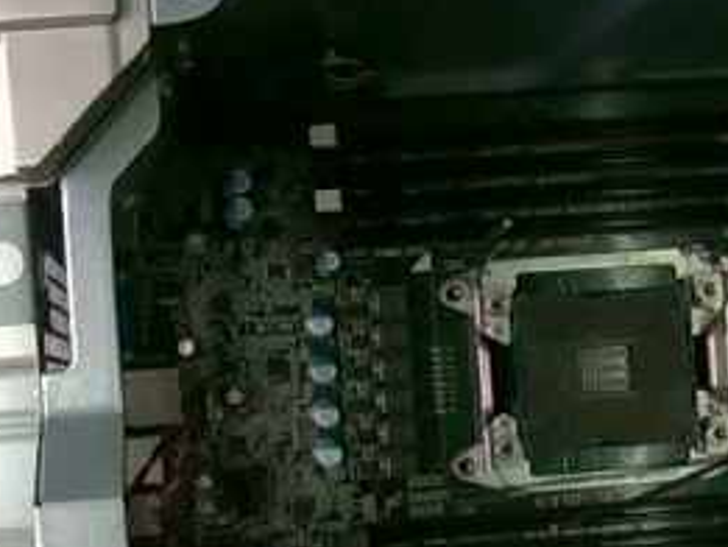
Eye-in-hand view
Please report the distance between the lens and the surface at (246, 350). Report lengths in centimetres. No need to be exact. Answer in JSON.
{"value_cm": 35}
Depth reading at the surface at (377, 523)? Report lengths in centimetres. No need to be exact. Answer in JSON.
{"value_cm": 35}
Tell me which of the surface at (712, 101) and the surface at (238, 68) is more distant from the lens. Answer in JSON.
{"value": "surface at (712, 101)"}
